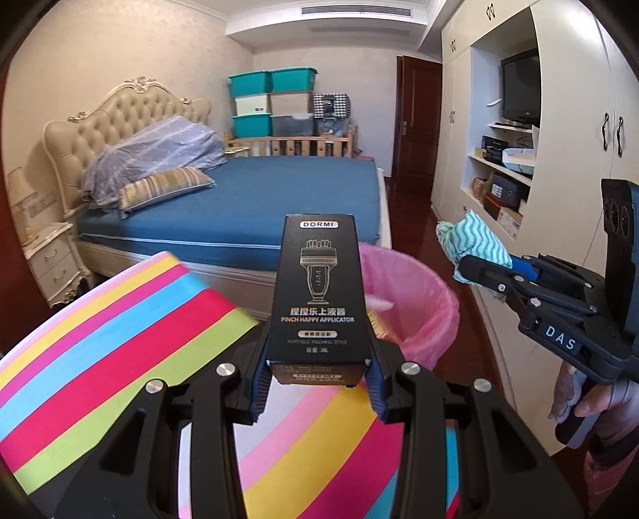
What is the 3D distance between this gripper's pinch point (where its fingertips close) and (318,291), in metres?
0.038

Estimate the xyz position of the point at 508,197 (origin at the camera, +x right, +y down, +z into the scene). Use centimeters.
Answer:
(104.8, -36.3, 103.5)

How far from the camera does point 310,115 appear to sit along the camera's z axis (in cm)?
269.7

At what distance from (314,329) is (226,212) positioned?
0.941m

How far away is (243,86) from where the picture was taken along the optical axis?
259.7cm

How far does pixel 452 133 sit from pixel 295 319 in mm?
2499

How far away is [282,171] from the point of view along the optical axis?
1.515 meters

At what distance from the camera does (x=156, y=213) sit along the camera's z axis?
3.151ft

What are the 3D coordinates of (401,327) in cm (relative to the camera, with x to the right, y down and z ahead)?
(13.5, 10.6, 38.1)

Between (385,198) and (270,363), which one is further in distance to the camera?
(385,198)

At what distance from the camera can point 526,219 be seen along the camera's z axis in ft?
2.653

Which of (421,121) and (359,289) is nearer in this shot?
(359,289)

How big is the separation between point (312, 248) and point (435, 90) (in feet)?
12.885

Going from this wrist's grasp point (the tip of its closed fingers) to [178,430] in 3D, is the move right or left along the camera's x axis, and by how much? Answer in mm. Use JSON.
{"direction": "left", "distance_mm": 46}

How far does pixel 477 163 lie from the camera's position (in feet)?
5.057

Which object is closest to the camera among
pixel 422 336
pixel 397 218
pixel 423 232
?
pixel 422 336

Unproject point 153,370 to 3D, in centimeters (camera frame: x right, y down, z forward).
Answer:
(-18.6, 12.0, 21.3)

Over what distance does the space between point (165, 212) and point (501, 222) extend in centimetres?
169.6

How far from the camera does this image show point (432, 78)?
2534mm

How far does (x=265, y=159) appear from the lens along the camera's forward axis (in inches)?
79.24

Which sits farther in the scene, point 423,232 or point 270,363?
point 423,232

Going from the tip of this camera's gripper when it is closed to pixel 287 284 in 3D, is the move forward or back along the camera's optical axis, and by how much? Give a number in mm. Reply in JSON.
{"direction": "back", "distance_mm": 28}

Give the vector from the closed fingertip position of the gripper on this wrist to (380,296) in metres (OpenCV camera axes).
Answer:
(0.110, 0.023, 0.299)

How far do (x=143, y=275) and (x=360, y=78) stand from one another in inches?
157.10

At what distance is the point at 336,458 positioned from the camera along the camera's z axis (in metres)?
0.158

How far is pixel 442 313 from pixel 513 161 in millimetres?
1442

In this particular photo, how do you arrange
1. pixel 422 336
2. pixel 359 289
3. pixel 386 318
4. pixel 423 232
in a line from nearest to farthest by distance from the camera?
pixel 359 289 < pixel 422 336 < pixel 386 318 < pixel 423 232
